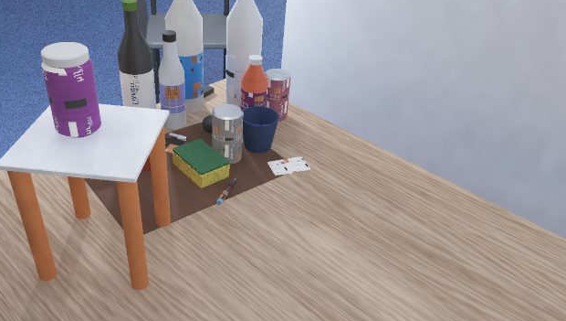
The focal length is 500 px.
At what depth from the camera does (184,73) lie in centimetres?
122.1

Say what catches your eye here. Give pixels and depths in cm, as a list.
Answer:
- can (227, 132): 105.2 cm
- bottle (135, 62): 109.1 cm

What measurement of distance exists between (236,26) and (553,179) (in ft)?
2.72

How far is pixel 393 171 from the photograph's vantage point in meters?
1.14

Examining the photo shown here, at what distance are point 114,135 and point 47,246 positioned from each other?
0.681 feet

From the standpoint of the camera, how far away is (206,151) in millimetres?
1073

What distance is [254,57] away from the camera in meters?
1.14

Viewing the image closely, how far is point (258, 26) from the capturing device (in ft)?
3.92

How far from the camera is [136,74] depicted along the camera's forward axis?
1.11 m

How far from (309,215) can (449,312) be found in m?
0.31

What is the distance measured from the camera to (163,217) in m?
0.91

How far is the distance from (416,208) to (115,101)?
2150mm

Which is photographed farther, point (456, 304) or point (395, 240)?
point (395, 240)

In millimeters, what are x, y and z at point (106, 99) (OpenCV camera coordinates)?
(-989, -342, 2777)

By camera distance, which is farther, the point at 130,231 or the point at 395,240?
the point at 395,240

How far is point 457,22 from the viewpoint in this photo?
1204mm

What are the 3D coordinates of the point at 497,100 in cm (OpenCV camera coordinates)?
(51.5, -14.4, 120.8)
